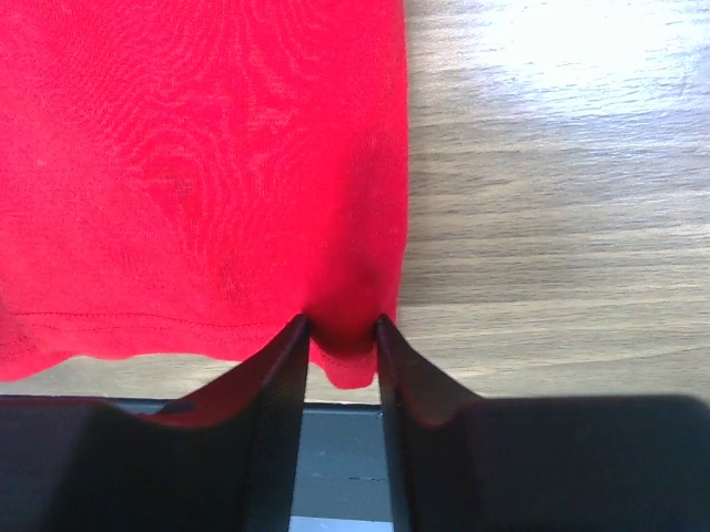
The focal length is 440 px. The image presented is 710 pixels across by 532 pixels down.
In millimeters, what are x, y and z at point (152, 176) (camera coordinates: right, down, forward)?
(-61, -27, 129)

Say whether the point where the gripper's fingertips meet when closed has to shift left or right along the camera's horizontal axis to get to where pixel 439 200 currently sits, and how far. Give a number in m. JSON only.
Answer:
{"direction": "right", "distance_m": 0.030}

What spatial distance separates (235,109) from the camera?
115 mm

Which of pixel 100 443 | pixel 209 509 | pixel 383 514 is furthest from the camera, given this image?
pixel 383 514

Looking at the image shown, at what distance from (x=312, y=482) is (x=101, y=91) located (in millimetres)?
228

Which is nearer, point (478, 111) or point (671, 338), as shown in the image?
point (478, 111)

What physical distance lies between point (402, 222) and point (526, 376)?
9.1 centimetres

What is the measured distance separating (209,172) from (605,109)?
0.108 meters

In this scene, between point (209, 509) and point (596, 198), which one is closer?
point (209, 509)

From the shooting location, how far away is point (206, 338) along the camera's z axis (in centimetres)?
17.2

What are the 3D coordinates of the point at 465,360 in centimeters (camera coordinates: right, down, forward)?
(4.3, 3.7, 17.4)

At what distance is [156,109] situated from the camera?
116mm

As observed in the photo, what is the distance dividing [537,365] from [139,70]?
6.56 inches

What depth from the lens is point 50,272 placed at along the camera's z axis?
156mm

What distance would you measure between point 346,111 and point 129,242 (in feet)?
0.289

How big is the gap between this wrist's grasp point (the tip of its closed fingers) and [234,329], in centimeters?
4.5

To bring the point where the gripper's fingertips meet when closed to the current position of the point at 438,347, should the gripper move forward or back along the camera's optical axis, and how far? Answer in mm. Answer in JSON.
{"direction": "forward", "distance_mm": 22}

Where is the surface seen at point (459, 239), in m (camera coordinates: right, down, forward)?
(0.032, -0.009, 0.137)

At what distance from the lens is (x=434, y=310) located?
0.158 meters

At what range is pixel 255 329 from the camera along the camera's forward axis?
16.5cm

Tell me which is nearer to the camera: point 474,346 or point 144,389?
point 474,346

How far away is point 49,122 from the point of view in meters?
0.121

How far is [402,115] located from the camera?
11.1cm

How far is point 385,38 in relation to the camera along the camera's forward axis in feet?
0.325

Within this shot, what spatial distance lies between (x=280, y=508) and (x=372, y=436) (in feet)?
0.430

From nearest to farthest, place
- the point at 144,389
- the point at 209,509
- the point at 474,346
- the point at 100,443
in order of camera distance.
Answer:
the point at 100,443 → the point at 209,509 → the point at 474,346 → the point at 144,389

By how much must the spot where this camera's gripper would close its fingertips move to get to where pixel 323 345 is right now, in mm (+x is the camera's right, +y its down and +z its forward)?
(-7, 9, 11)
